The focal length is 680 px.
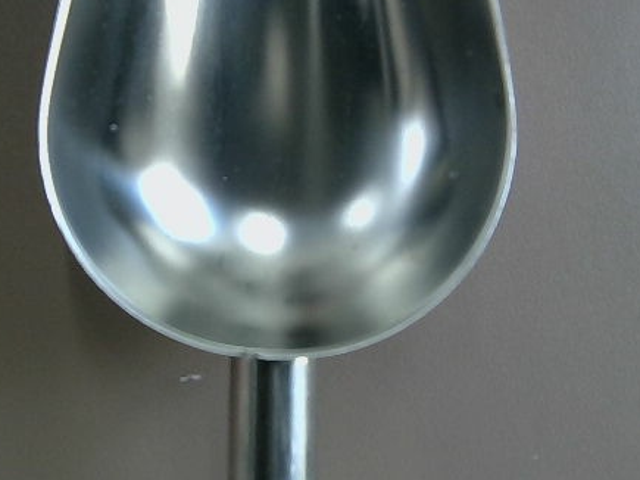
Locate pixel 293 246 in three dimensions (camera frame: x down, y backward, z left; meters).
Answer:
(0.002, -0.168, 0.007)

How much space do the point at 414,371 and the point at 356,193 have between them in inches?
2.17

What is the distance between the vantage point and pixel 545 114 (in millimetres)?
186

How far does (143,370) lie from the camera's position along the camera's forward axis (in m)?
0.18

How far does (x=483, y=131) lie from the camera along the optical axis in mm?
165

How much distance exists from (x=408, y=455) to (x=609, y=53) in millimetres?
122

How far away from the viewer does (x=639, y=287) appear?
0.637ft

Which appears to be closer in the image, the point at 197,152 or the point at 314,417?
the point at 197,152

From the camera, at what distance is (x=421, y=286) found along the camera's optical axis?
15.8cm

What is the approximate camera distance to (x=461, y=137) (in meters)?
0.17

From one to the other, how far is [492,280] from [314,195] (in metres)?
0.06

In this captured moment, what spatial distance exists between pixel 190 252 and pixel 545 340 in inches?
3.96

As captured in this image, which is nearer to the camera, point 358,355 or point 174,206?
point 174,206

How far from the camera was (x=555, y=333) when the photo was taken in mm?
194

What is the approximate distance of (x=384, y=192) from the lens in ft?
0.56

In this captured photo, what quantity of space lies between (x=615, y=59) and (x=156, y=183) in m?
0.12

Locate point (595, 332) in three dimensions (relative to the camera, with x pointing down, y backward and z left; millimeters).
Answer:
(25, -195, -75)

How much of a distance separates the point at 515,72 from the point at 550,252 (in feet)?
0.16

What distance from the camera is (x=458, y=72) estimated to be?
0.17m

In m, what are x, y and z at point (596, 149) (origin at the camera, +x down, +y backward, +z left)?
(-0.024, -0.188, -0.074)

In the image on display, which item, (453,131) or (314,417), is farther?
(314,417)
